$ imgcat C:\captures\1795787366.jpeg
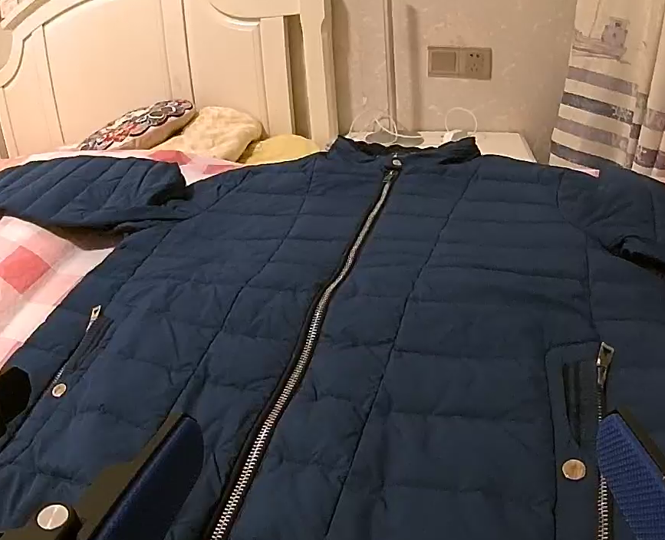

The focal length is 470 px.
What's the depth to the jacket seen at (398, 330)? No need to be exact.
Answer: 31 cm
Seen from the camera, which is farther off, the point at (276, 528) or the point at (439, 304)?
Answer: the point at (439, 304)
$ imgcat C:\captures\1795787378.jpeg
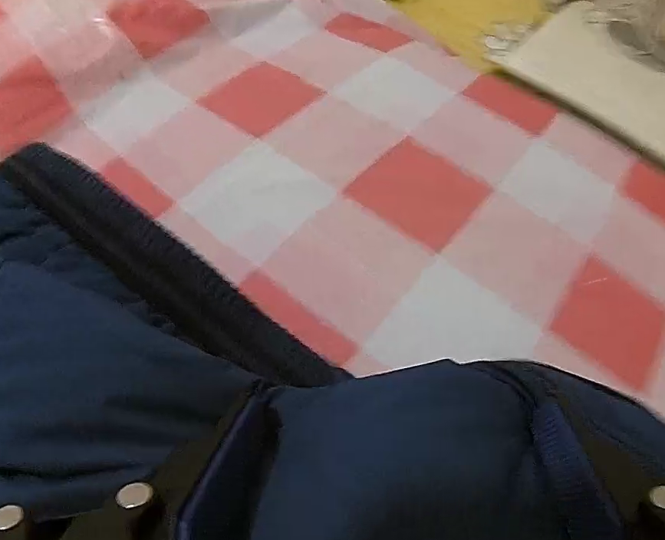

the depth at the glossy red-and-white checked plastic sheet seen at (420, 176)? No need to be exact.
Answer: 23 cm
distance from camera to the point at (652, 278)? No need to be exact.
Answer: 20 cm
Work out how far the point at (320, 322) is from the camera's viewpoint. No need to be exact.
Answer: 19 cm
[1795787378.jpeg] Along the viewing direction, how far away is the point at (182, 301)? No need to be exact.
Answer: 15 cm
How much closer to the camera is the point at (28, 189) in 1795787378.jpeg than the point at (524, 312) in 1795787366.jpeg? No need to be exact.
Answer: 16 cm
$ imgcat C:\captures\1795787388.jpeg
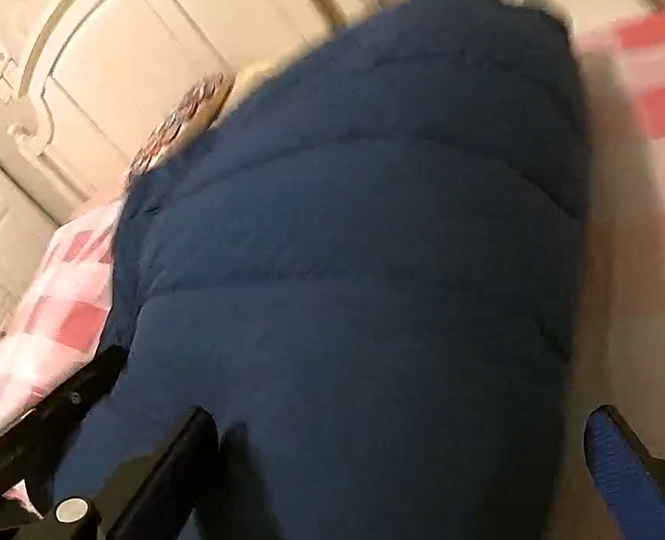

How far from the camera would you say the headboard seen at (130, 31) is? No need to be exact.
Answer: 117 cm
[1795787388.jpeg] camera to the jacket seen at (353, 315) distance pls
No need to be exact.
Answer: 12 cm
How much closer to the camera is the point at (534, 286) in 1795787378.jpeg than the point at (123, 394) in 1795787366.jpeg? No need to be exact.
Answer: 8 cm
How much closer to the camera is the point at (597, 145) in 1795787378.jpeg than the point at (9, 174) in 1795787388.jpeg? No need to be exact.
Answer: 169 cm
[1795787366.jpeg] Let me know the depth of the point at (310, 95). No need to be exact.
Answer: 128 cm
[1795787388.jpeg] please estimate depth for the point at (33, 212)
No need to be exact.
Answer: 205 cm
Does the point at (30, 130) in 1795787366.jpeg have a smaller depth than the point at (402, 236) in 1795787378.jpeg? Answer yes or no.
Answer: no
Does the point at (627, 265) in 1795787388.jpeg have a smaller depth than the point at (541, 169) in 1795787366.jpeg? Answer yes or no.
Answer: yes
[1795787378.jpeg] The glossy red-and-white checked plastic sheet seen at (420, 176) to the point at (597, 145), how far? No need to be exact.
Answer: 13 cm
